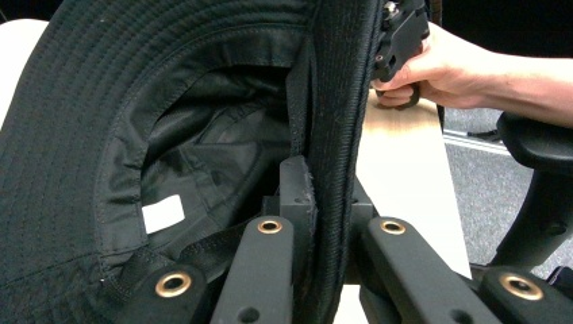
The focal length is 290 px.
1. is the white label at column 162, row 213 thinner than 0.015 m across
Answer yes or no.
no
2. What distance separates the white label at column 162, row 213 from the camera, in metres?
0.226 m
